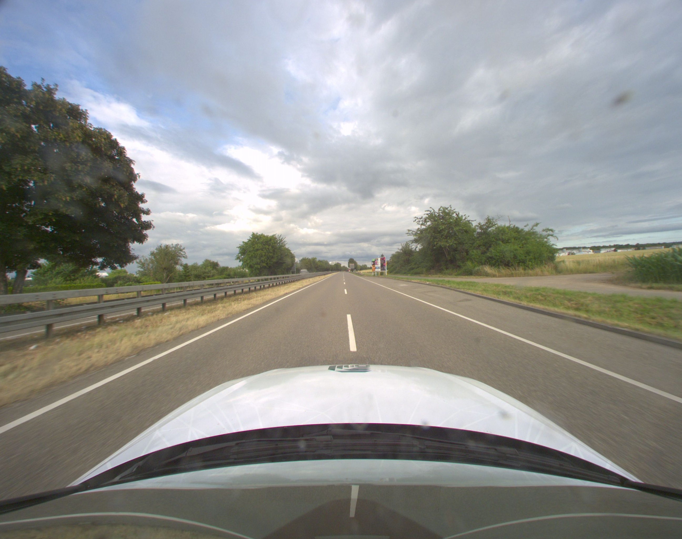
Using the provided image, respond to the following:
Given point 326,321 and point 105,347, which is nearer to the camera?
point 105,347

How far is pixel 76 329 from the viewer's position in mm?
7184

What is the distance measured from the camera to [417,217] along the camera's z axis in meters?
37.3

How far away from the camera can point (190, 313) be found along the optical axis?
9.02 metres

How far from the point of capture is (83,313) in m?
6.58

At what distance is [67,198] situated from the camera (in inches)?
548

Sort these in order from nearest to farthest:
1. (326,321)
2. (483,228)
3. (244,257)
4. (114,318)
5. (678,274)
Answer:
(326,321)
(114,318)
(678,274)
(483,228)
(244,257)

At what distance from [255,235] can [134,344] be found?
57716 millimetres

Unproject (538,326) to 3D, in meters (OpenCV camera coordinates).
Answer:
(4.68, 1.40, 6.20)

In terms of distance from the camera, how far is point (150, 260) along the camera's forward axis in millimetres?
45495

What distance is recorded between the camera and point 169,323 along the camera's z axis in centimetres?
723

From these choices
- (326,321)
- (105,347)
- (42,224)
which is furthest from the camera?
(42,224)

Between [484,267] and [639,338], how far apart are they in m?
22.2

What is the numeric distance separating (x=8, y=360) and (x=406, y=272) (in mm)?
53025

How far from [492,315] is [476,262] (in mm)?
22727

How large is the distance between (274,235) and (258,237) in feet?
12.4

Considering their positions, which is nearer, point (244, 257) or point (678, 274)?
point (678, 274)

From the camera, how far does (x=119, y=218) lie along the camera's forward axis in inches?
717

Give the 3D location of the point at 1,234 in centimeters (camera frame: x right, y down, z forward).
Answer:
(-1779, -170, 1318)

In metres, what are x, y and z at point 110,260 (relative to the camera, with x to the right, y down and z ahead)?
(-17.99, -0.52, 19.47)

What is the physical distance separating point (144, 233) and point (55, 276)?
38.0 metres

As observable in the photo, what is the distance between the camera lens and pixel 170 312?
30.9 feet

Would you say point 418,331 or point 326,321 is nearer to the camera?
point 418,331
